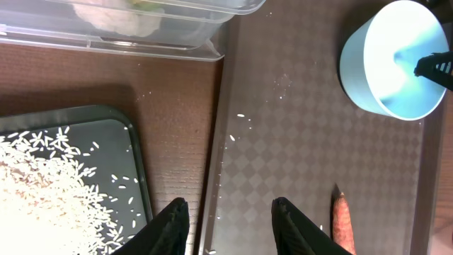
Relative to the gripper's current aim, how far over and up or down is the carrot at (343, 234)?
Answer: 4.9 in to the right and 5.4 in down, roughly.
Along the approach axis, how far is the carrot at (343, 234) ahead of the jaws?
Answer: Something like 3.9 in.
